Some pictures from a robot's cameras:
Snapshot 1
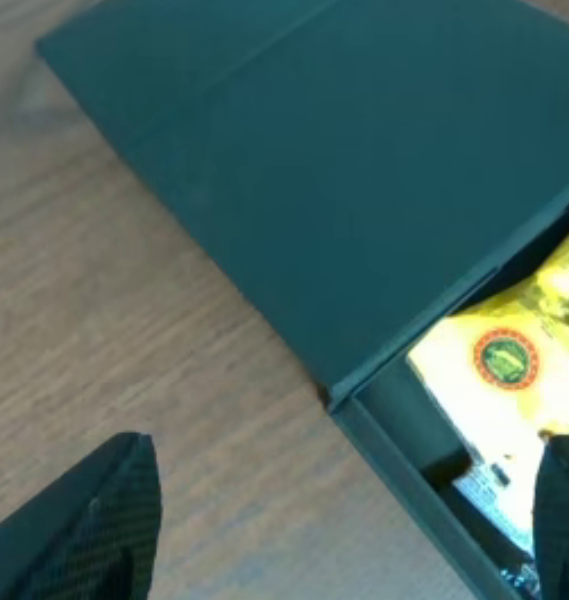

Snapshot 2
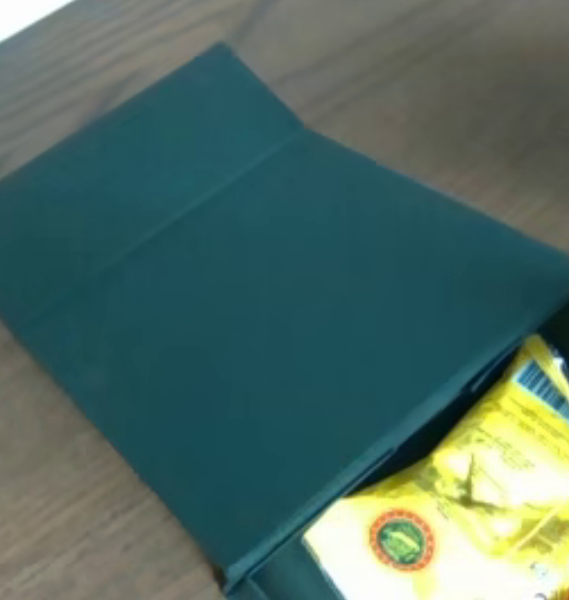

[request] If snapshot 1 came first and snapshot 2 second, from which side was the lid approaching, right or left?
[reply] right
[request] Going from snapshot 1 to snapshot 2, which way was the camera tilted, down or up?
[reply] up
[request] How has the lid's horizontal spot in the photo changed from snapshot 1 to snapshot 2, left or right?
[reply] left
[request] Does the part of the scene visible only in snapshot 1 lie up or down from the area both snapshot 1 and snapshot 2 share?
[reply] down
